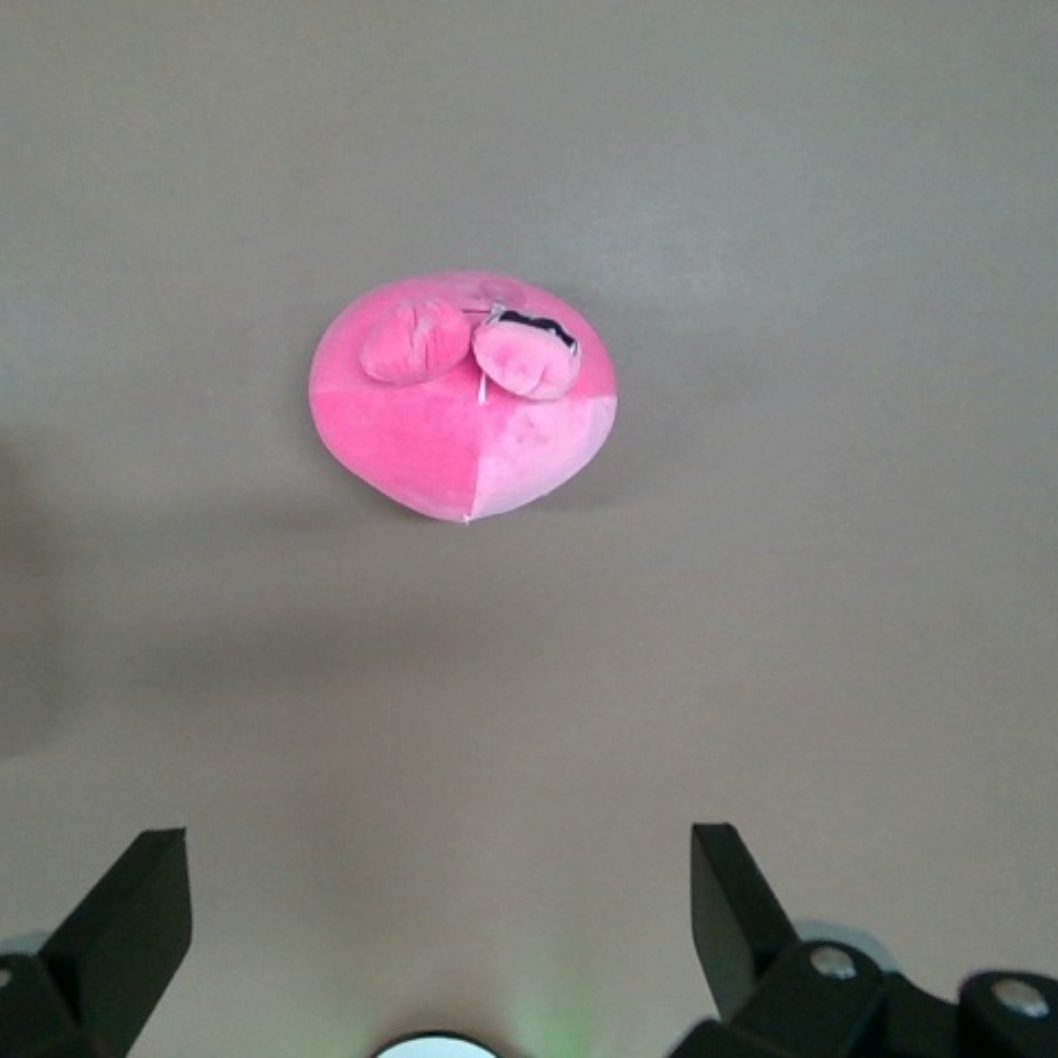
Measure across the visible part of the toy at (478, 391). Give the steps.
Real size ≈ 18.0 cm
Edges: (313, 425), (611, 365)
Apparent size = √((611 − 313)² + (425 − 365)²) = 304 px
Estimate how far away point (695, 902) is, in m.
0.172
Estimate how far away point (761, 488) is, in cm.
60.9
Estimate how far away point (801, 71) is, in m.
0.555
